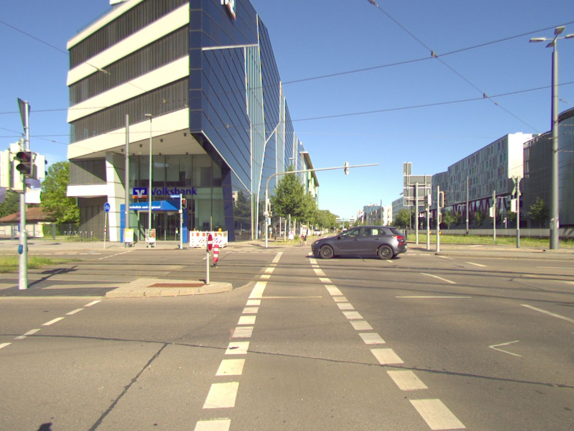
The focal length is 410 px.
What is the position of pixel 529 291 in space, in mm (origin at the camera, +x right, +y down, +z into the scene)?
(5295, 1600, 8797)

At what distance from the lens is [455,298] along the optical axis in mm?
7902

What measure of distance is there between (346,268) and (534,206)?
75691 mm

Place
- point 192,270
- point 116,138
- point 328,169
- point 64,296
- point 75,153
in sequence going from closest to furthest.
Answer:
point 64,296 → point 192,270 → point 328,169 → point 116,138 → point 75,153

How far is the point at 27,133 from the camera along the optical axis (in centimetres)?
989

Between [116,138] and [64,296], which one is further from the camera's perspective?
[116,138]

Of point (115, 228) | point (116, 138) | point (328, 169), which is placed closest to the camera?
point (328, 169)

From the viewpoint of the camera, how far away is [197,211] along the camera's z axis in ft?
136

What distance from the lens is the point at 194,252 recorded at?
24.3 metres

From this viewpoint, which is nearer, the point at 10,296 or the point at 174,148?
the point at 10,296

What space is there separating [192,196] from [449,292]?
34.1m

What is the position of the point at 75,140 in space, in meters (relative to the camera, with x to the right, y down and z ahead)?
(-21.19, -7.22, 41.52)

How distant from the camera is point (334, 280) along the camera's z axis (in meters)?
10.7

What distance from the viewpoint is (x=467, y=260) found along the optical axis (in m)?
17.0

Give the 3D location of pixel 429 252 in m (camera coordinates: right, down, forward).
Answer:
(7.73, 1.96, 21.95)

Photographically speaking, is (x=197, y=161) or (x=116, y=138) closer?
(x=116, y=138)

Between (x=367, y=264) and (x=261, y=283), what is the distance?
6.77m

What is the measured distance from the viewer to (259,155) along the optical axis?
164 ft

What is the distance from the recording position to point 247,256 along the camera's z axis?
21307mm

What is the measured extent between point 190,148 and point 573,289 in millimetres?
32117

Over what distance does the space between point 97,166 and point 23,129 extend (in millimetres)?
34382

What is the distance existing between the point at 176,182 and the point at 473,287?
34.6 metres

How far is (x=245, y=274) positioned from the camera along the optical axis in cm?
1246
